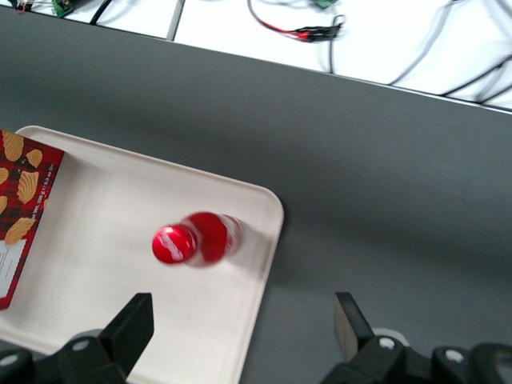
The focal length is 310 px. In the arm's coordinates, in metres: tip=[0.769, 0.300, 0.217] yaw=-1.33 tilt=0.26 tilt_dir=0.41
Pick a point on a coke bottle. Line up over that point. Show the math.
Coke bottle: pixel (194, 240)
Where the gripper would land: (261, 259)
Offset right in the picture: about -0.036 m
Offset up in the picture: about 0.028 m
Picture right, in the arm's axes = (cos(yaw), sin(yaw)) = (cos(-1.33), sin(-1.33)) = (0.238, -0.971)
Picture up, in the arm's axes = (-sin(yaw), cos(yaw)) = (0.971, 0.238)
Move = offset right * picture right + offset up * picture up = -0.036 * (0.238, -0.971) + 0.028 * (0.971, 0.238) = (0.019, 0.042) m
Target = tip + move = (0.769, 0.300) + (0.019, 0.042) = (0.788, 0.342) m
Distance to move = sqrt(0.019^2 + 0.042^2) = 0.046 m
Already lined up (within 0.02 m)? 0.046 >= 0.02, so no
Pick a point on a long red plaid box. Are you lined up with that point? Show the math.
Long red plaid box: pixel (21, 208)
Where the gripper would land: (261, 259)
Offset right in the picture: about -0.289 m
Offset up in the picture: about 0.066 m
Picture right, in the arm's axes = (cos(yaw), sin(yaw)) = (cos(-1.33), sin(-1.33)) = (0.238, -0.971)
Picture up, in the arm's axes = (-sin(yaw), cos(yaw)) = (0.971, 0.238)
Move = offset right * picture right + offset up * picture up = -0.289 * (0.238, -0.971) + 0.066 * (0.971, 0.238) = (-0.005, 0.296) m
Target = tip + move = (0.769, 0.300) + (-0.005, 0.296) = (0.764, 0.596) m
Distance to move = sqrt((-0.005)^2 + 0.296^2) = 0.296 m
Lined up (within 0.02 m)? 0.296 >= 0.02, so no
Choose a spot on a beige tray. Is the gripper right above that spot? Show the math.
Beige tray: pixel (105, 240)
Where the gripper would land: (261, 259)
Offset right in the picture: about -0.201 m
Offset up in the picture: about 0.026 m
Picture right, in the arm's axes = (cos(yaw), sin(yaw)) = (cos(-1.33), sin(-1.33)) = (0.238, -0.971)
Picture up, in the arm's axes = (-sin(yaw), cos(yaw)) = (0.971, 0.238)
Move = offset right * picture right + offset up * picture up = -0.201 * (0.238, -0.971) + 0.026 * (0.971, 0.238) = (-0.023, 0.201) m
Target = tip + move = (0.769, 0.300) + (-0.023, 0.201) = (0.746, 0.501) m
Distance to move = sqrt((-0.023)^2 + 0.201^2) = 0.202 m
Lined up (within 0.02 m)? 0.202 >= 0.02, so no
